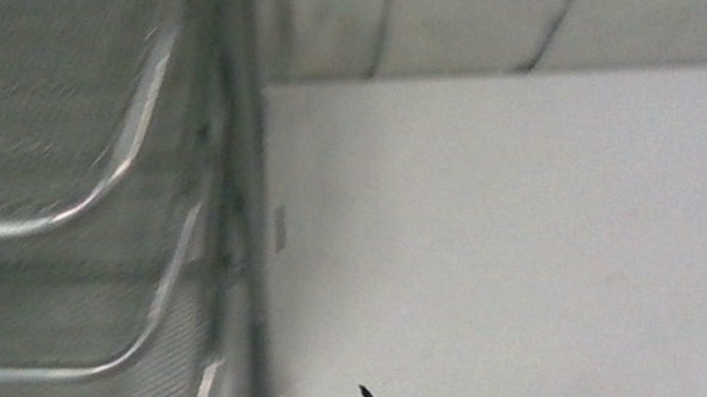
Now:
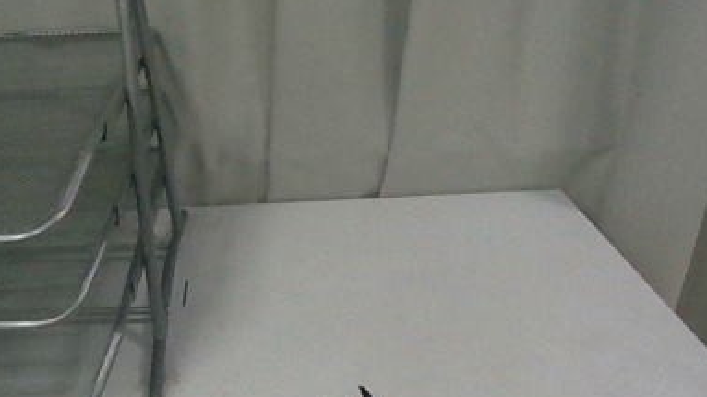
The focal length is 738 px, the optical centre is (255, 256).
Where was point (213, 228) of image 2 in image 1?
[305, 119]
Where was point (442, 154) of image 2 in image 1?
[642, 11]
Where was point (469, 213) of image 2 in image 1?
[674, 100]
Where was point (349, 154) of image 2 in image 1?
[507, 10]
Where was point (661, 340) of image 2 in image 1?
out of view
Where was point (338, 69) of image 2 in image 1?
out of view
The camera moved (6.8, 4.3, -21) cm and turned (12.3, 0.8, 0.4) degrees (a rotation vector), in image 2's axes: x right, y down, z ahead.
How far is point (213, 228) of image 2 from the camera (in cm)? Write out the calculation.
Same point in image 1: (305, 119)
Lens distortion: small
Without the rotation = (305, 119) rotated by (-12.3, -0.8, -0.4) degrees = (293, 279)
Shift in x = 293 - 213 = 80 px
Pixels from centre = 293 - 255 = 38 px
Depth = (focal length * move right - pixels from centre * move ahead) / shift = (738 * 6.8 - 38 * (-21)) / 80 = (5018.4 - (-798)) / 80 = 5816.4 / 80 = 72.7 cm
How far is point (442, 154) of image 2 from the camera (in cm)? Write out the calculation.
Same point in image 1: (642, 11)
Lens distortion: small
Without the rotation = (642, 11) rotated by (-12.3, -0.8, -0.4) degrees = (611, 176)
Shift in x = 611 - 442 = 169 px
Pixels from centre = 611 - 255 = 356 px
Depth = (focal length * move right - pixels from centre * move ahead) / shift = (738 * 6.8 - 356 * (-21)) / 169 = (5018.4 - (-7476)) / 169 = 12494.4 / 169 = 73.9 cm
